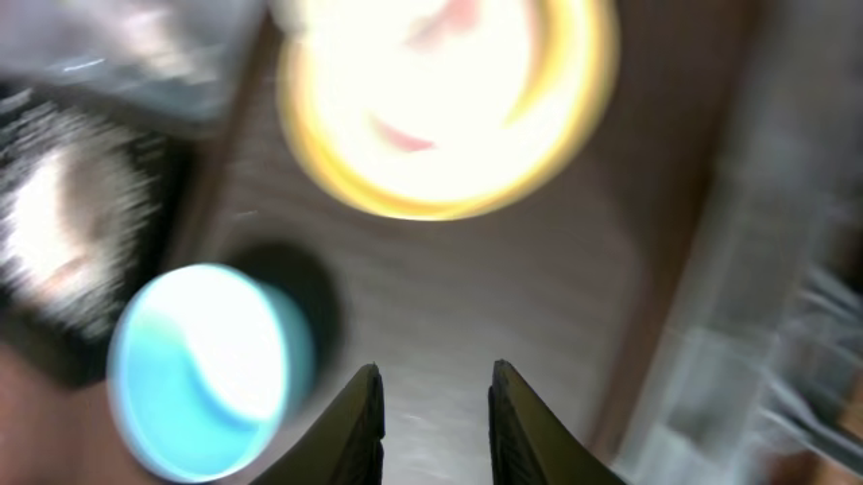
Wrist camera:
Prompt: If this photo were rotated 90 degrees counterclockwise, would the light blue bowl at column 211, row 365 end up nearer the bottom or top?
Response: bottom

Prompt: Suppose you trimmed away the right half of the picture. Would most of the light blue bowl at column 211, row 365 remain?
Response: yes

